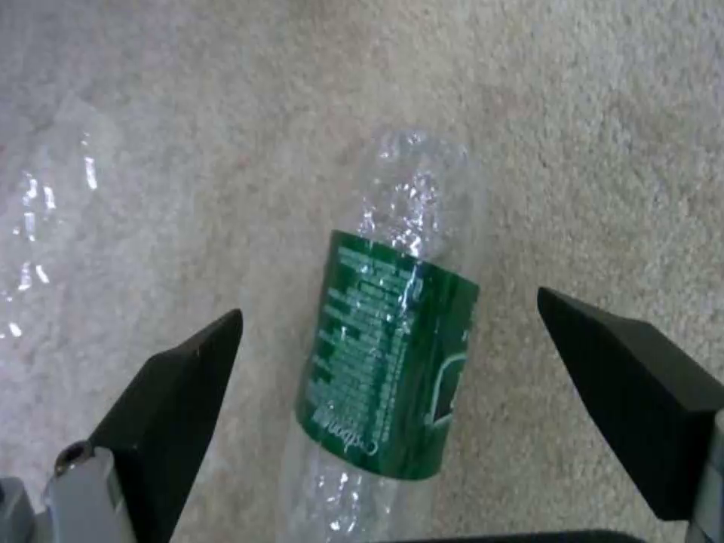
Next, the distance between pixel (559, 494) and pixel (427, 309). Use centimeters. Around 10.1 centimetres.
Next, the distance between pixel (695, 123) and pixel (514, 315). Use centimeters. Around 10.8 centimetres.
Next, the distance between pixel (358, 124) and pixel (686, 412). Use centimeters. Around 14.9 centimetres.
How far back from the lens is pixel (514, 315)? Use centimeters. Around 16.9 centimetres.
